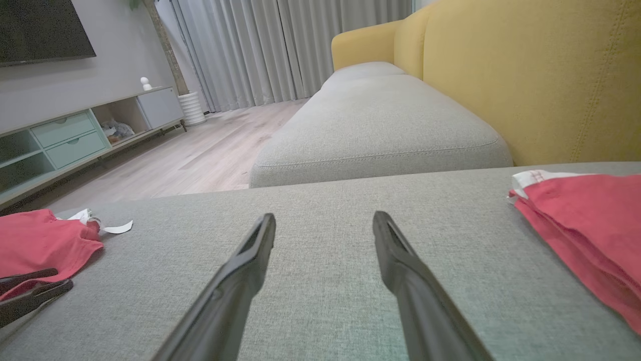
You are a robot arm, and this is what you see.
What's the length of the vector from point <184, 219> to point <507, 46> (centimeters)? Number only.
70.0
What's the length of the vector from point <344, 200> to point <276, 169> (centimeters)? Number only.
29.9
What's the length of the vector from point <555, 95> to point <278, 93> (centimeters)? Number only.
341.8
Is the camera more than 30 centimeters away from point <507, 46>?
Yes
